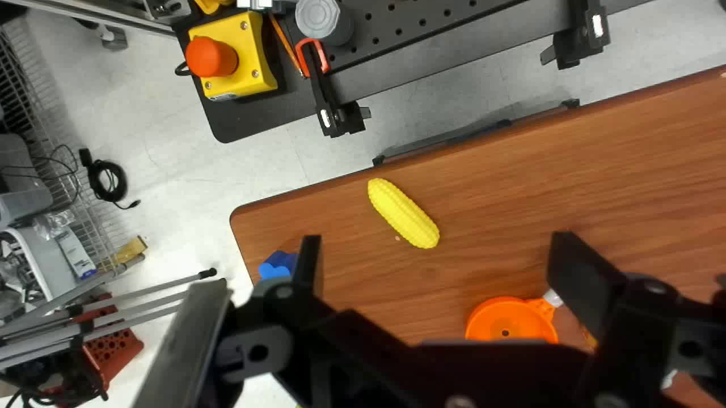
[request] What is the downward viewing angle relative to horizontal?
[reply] Around 71°.
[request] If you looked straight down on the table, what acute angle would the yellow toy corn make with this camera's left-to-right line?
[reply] Around 43°.
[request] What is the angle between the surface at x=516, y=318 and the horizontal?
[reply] Around 7°.
